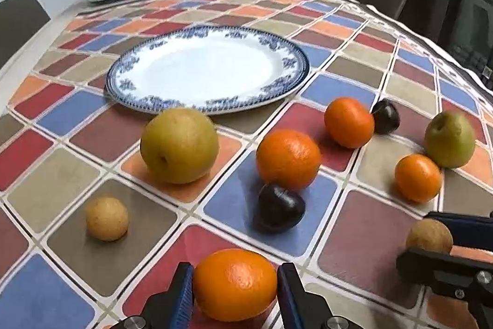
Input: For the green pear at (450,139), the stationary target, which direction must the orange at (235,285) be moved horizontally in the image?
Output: right
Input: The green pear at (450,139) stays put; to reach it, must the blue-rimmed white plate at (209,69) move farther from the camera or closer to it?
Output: closer
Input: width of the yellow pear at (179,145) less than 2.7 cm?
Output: no
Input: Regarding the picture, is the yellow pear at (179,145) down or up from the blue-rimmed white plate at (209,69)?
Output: down
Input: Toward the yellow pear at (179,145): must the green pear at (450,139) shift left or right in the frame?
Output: left
